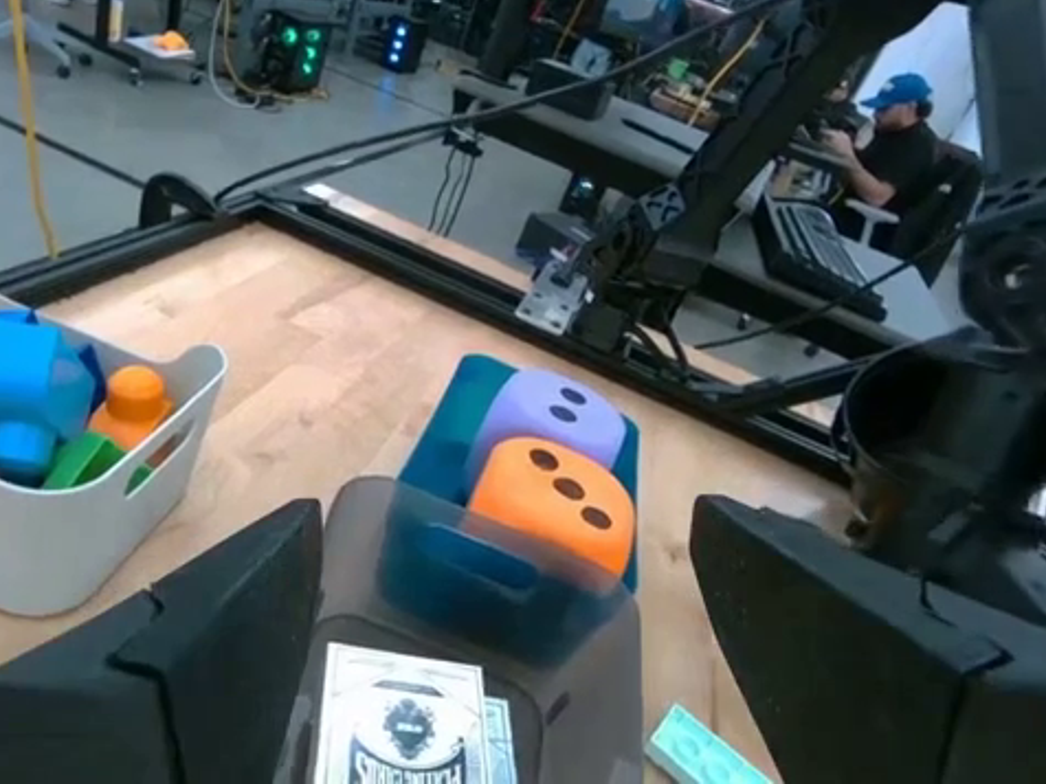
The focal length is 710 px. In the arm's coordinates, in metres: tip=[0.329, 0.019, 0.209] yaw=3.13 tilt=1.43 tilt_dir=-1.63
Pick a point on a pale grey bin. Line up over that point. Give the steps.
Pale grey bin: pixel (23, 545)
Going straight down, the gripper lands: below the picture
Error right in the picture ~ -0.122 m
Error up in the picture ~ 0.122 m
Picture right, in the arm's axes = (cos(yaw), sin(yaw)) = (cos(3.13), sin(3.13)) = (-1.000, 0.012)
Picture up, in the arm's axes = (-sin(yaw), cos(yaw)) = (-0.012, -1.000)
Move = error right * picture right + error up * picture up = -0.122 * (-1.000, 0.012) + 0.122 * (-0.012, -1.000) = (0.121, -0.123) m
Goal = tip + move = (0.329, 0.019) + (0.121, -0.123) = (0.450, -0.104) m
Distance to move = sqrt(0.121**2 + (-0.123)**2) = 0.173 m
Lined up before the move (within 0.02 m)? 0.173 >= 0.02, so no
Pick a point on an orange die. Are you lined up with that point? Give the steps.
Orange die: pixel (546, 495)
Going straight down, the gripper lands: below the picture
Error right in the picture ~ 0.087 m
Error up in the picture ~ 0.195 m
Picture right, in the arm's axes = (cos(yaw), sin(yaw)) = (cos(3.13), sin(3.13)) = (-1.000, 0.012)
Picture up, in the arm's axes = (-sin(yaw), cos(yaw)) = (-0.012, -1.000)
Move = error right * picture right + error up * picture up = 0.087 * (-1.000, 0.012) + 0.195 * (-0.012, -1.000) = (-0.089, -0.194) m
Goal = tip + move = (0.329, 0.019) + (-0.089, -0.194) = (0.240, -0.175) m
Distance to move = sqrt((-0.089)**2 + (-0.194)**2) = 0.213 m
Lined up (within 0.02 m)? 0.213 >= 0.02, so no
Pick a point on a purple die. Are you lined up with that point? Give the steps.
Purple die: pixel (546, 407)
Going straight down, the gripper lands: below the picture
Error right in the picture ~ 0.096 m
Error up in the picture ~ 0.278 m
Picture right, in the arm's axes = (cos(yaw), sin(yaw)) = (cos(3.13), sin(3.13)) = (-1.000, 0.012)
Picture up, in the arm's axes = (-sin(yaw), cos(yaw)) = (-0.012, -1.000)
Move = error right * picture right + error up * picture up = 0.096 * (-1.000, 0.012) + 0.278 * (-0.012, -1.000) = (-0.099, -0.277) m
Goal = tip + move = (0.329, 0.019) + (-0.099, -0.277) = (0.230, -0.258) m
Distance to move = sqrt((-0.099)**2 + (-0.277)**2) = 0.294 m
Lined up (within 0.02 m)? 0.294 >= 0.02, so no
